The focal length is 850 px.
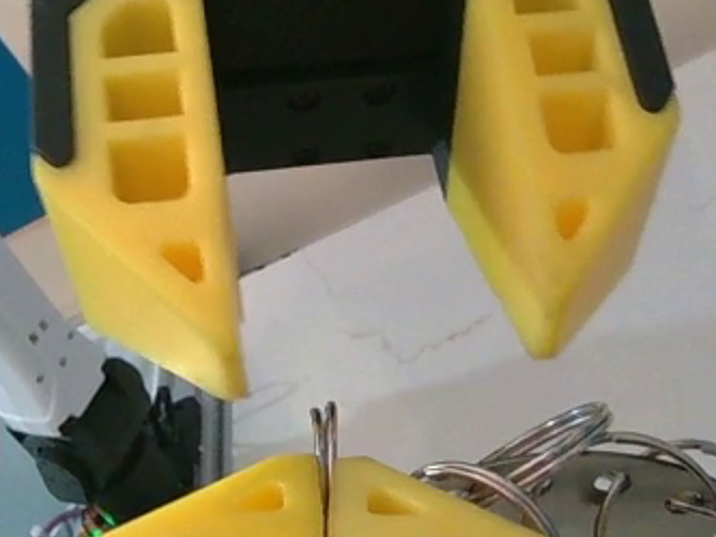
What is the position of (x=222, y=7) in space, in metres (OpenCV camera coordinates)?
(-0.025, -0.049, 0.154)

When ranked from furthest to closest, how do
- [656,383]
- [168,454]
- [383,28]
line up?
[168,454] > [656,383] > [383,28]

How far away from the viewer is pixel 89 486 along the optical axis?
1.868ft

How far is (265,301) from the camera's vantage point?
79.6 cm

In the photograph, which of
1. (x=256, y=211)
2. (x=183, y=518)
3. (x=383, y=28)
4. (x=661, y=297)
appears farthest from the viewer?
(x=256, y=211)

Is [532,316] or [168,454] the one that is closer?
[532,316]

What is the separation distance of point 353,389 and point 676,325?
238mm

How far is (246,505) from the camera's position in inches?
3.17

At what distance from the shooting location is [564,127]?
0.410 ft

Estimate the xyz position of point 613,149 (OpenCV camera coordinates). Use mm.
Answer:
(36, -17, 121)

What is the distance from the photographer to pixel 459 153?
0.16m

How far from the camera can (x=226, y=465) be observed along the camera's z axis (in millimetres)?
663

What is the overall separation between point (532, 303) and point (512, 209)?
0.047ft

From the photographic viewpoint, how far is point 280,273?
81.7cm

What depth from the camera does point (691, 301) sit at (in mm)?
576

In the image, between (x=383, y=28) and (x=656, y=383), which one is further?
(x=656, y=383)

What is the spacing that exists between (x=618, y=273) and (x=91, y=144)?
0.251ft

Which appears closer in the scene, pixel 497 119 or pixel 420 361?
pixel 497 119

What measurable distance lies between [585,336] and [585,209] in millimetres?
499

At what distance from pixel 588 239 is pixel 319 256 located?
2.293ft

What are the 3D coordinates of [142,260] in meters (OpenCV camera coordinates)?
(-0.028, -0.001, 0.108)

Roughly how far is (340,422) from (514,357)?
13.7 centimetres

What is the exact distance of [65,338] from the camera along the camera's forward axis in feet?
1.78
